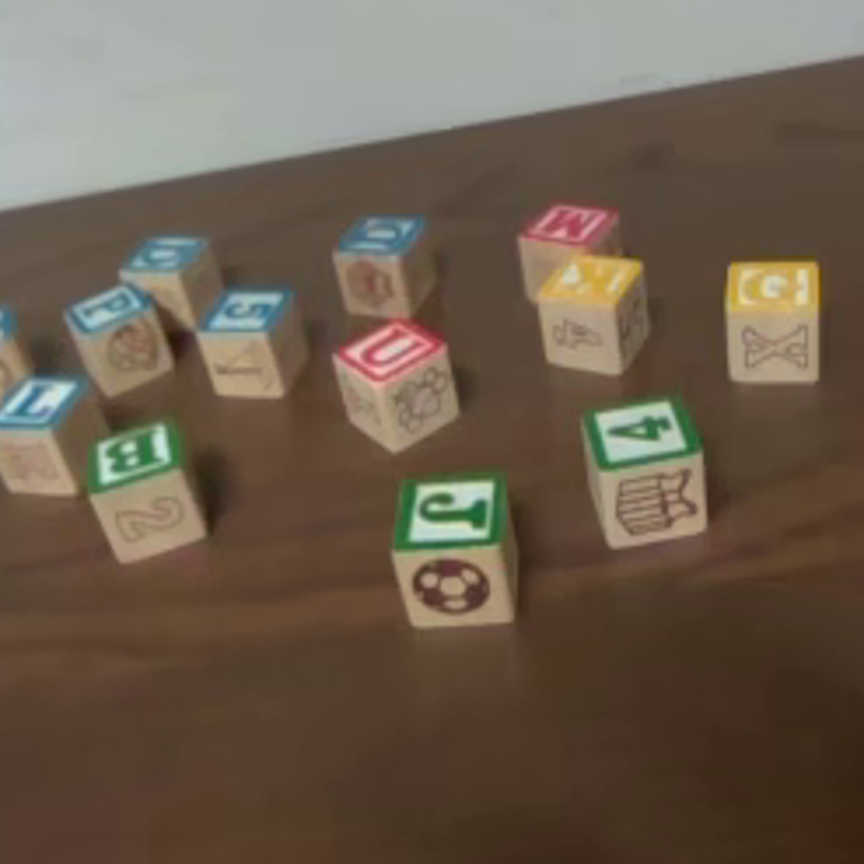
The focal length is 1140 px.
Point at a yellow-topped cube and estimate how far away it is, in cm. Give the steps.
Pixel: (596, 323)
Opposite edges: (594, 257), (594, 369)
Size in pixels = 369 - 257 = 112 px
Actual size ~ 4.0 cm
Depth = focal length * actual size / size in pixels = 1140 * 4.0 / 112 = 40.7 cm
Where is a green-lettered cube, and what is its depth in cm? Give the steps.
Pixel: (456, 554)
Opposite edges: (450, 479), (458, 625)
Size in pixels = sqrt((458 - 450)**2 + (625 - 479)**2) = 146 px
Actual size ~ 4.1 cm
Depth = focal length * actual size / size in pixels = 1140 * 4.1 / 146 = 32.0 cm
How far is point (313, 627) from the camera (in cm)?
33.0
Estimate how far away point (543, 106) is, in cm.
62.2
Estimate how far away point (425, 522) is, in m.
0.314
